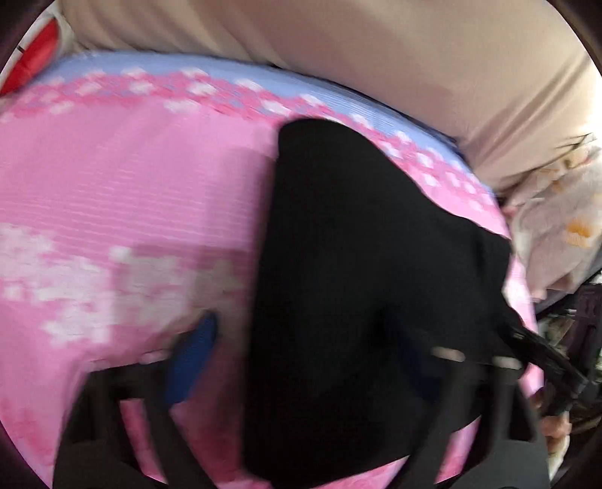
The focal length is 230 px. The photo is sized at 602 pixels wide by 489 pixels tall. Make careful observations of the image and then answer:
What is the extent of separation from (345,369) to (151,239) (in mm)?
142

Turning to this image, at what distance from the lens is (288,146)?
19.1cm

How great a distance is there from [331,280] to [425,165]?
36.5cm

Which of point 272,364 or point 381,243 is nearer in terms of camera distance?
point 272,364

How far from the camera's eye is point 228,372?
11.3 cm

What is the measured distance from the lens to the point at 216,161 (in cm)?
18.7

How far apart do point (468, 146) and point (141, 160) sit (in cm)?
68.0

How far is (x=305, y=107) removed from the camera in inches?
11.89

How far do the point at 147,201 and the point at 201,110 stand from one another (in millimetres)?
144

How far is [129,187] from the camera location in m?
0.140

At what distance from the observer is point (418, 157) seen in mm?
372

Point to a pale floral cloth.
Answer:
(557, 226)

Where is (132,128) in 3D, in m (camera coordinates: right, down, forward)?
(-0.170, -0.120, 0.167)

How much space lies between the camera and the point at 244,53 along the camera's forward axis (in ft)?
0.964

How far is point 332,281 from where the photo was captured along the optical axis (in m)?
0.129

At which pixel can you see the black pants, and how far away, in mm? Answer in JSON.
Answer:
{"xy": [361, 286], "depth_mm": 131}

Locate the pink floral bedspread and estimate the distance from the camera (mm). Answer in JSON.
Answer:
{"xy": [124, 196], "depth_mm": 135}

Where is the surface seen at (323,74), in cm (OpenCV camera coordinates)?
(4.3, -31.3, 33.7)

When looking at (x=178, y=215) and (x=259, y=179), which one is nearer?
(x=178, y=215)

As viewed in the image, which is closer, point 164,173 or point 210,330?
point 210,330
